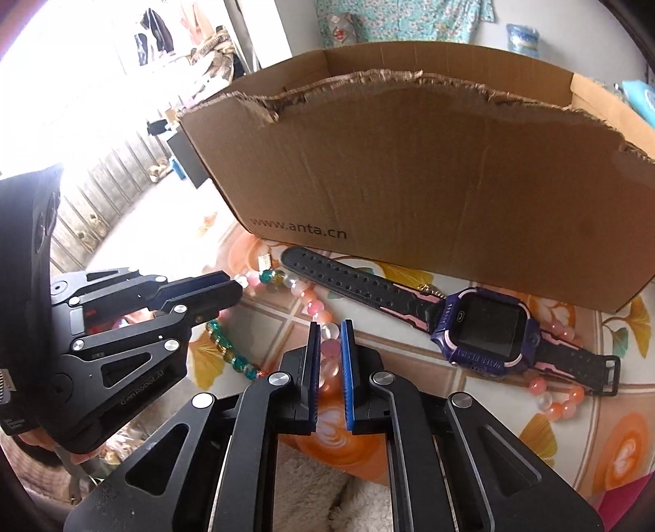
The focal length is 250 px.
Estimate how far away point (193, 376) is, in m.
0.14
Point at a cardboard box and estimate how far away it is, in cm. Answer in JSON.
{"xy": [476, 163], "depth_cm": 8.0}
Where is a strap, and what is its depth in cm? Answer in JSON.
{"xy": [405, 303], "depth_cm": 13.5}
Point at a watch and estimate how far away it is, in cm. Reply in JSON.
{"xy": [485, 331], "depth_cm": 10.6}
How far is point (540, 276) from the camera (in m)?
0.11
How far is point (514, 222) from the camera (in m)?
0.09
